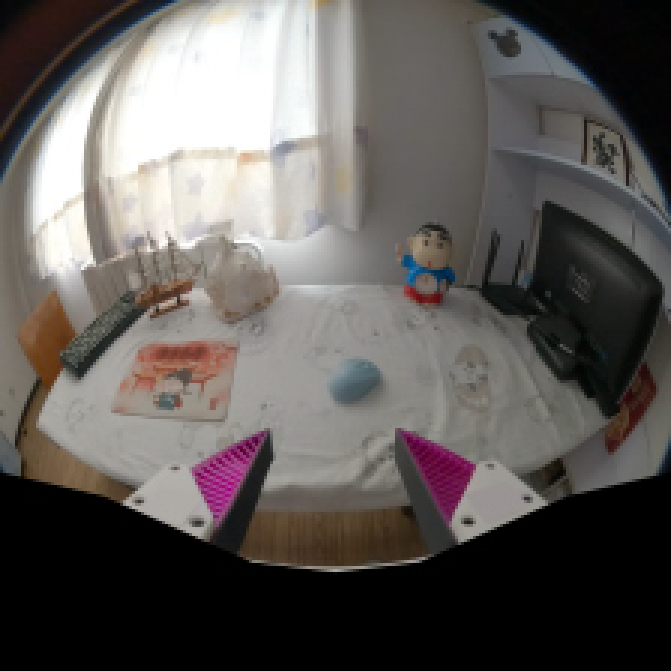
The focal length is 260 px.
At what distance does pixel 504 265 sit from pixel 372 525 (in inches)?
48.28

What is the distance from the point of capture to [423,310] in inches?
26.25

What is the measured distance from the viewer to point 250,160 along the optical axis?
0.636 m

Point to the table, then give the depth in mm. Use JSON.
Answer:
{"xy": [301, 435], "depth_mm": 372}

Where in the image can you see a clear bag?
(238, 280)

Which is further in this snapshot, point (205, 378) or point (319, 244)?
point (319, 244)

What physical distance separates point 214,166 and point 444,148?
2.617 ft

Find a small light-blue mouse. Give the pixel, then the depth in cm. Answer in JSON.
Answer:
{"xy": [357, 381], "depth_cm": 42.7}

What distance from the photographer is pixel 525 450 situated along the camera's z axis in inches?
12.98

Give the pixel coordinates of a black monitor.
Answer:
(597, 301)

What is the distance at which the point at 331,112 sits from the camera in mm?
615

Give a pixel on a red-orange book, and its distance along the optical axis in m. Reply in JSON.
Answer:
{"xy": [181, 375], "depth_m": 0.443}

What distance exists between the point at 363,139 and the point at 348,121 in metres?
0.078

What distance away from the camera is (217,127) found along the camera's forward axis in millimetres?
587

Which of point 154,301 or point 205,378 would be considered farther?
point 154,301

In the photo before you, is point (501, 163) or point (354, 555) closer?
point (501, 163)

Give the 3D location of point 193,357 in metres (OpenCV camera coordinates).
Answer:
(-0.296, 0.049, 0.486)

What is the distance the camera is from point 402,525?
852 mm

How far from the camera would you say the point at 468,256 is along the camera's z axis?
92.6cm

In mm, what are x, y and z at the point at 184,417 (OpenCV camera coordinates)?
(-254, 140, 370)

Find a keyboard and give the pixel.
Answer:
(103, 331)

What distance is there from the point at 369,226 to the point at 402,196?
162mm

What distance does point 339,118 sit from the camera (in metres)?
0.610
